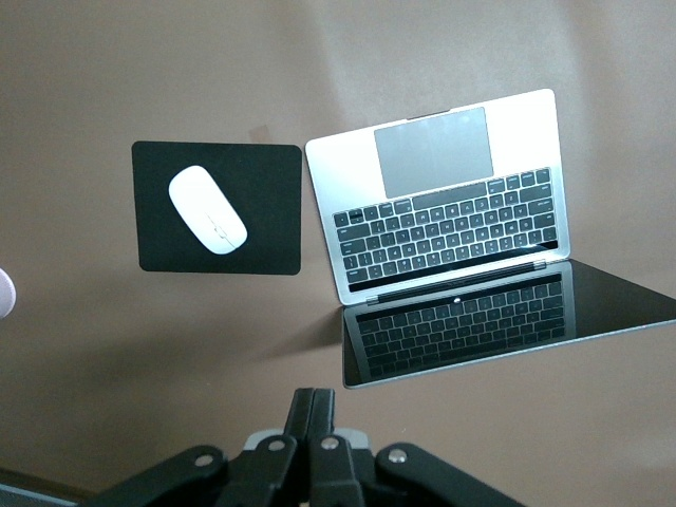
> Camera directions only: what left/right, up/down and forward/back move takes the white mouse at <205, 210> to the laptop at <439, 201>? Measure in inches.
right by 11.1 inches, up by 0.5 inches, forward by 0.7 inches
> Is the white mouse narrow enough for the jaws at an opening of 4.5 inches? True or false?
true
